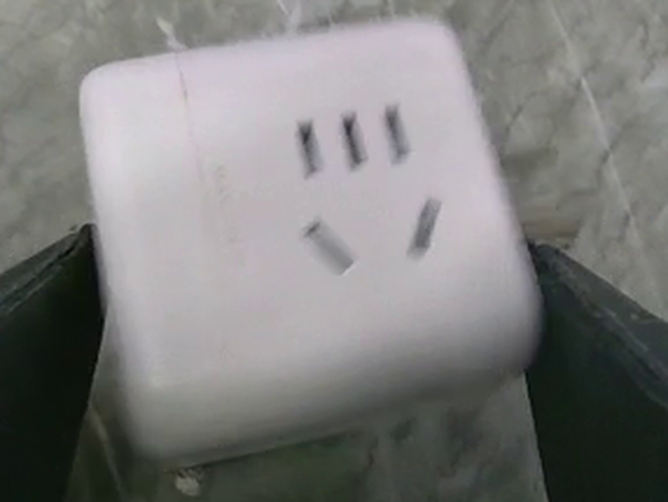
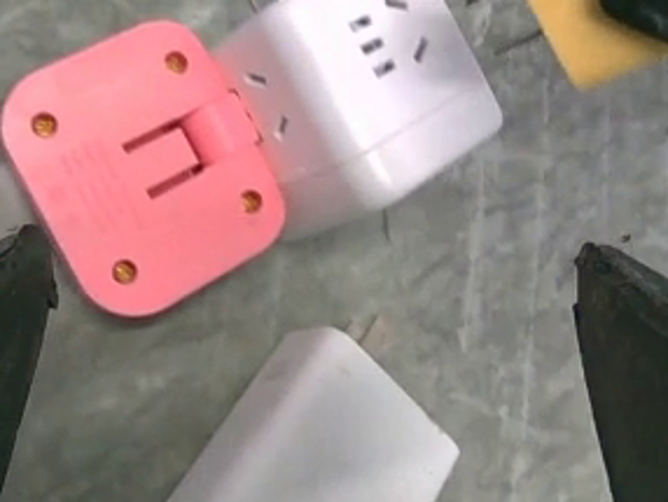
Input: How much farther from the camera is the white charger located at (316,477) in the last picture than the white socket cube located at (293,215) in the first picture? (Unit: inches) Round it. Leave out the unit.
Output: 4
